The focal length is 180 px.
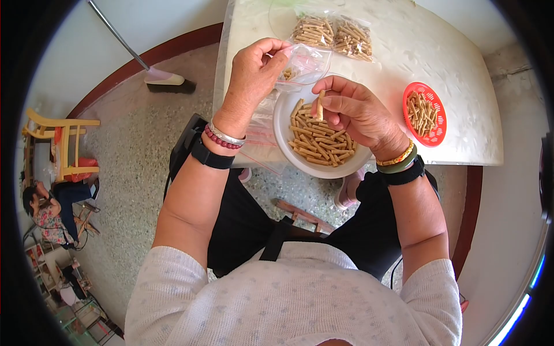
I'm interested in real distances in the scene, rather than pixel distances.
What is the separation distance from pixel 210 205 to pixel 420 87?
0.541 m

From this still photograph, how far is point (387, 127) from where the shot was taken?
190mm

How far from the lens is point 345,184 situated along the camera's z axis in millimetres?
738

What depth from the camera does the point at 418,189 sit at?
20.7 cm

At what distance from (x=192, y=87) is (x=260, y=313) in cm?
97.0

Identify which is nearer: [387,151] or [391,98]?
[387,151]

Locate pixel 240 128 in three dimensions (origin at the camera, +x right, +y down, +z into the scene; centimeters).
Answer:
(-5.6, -6.4, 22.0)

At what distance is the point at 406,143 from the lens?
0.644ft

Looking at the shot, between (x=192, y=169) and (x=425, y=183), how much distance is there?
0.345 metres

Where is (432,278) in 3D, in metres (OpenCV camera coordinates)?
(0.212, 0.144, 0.153)

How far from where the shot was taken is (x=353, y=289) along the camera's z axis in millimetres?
203

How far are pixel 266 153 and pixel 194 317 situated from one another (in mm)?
316

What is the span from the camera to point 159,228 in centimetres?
22.2

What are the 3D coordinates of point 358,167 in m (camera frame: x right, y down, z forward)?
(0.133, -0.018, 0.299)

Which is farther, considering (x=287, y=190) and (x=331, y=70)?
(x=287, y=190)

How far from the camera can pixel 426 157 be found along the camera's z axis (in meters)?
0.363

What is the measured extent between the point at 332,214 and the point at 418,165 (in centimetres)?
65.7

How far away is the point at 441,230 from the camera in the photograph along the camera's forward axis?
0.203 metres

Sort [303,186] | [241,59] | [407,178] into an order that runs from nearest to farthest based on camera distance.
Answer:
[241,59], [407,178], [303,186]

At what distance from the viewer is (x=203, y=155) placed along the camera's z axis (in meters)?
0.219

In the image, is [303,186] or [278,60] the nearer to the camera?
[278,60]

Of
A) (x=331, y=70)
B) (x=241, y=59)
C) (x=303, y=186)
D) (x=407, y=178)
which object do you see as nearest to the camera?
(x=241, y=59)

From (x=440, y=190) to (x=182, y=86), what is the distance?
166.1 cm
